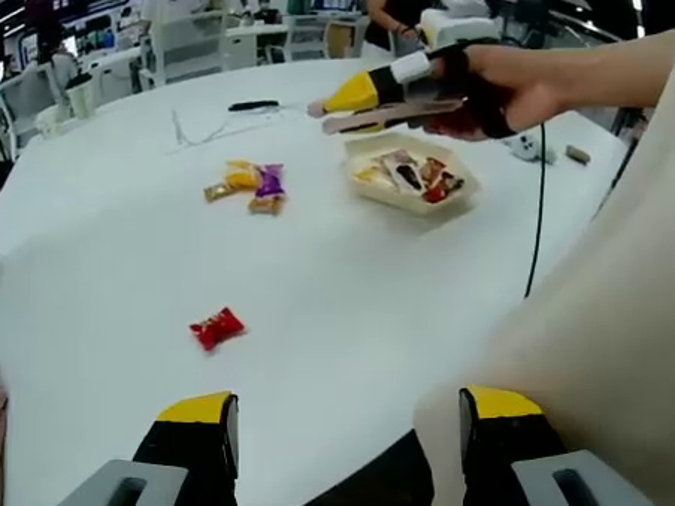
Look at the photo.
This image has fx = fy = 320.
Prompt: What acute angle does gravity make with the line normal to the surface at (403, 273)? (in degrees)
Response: About 0°

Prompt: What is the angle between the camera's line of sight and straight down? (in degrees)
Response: About 45°

